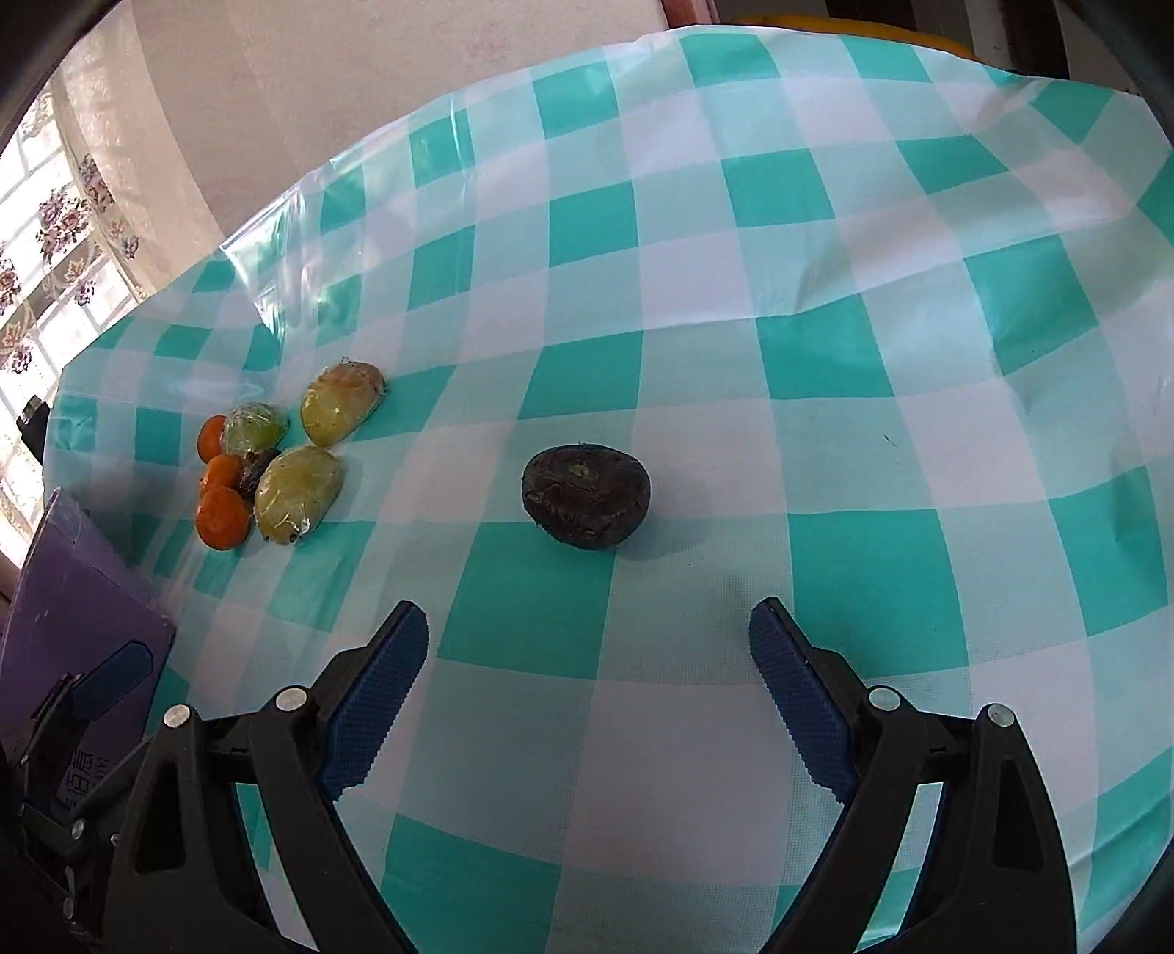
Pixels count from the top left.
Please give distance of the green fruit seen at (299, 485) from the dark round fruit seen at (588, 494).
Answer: 16.4 cm
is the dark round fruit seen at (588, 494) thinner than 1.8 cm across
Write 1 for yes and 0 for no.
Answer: 0
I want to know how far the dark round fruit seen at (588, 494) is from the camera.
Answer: 14.0 cm
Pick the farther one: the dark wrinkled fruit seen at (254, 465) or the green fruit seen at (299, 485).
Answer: The dark wrinkled fruit
